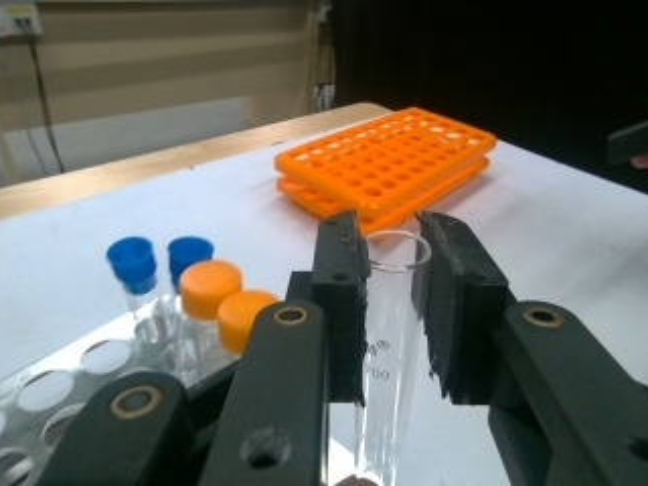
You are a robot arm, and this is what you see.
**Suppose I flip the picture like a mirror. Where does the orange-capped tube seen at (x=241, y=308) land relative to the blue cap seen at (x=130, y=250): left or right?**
left

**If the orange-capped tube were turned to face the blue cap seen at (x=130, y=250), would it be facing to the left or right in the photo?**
left

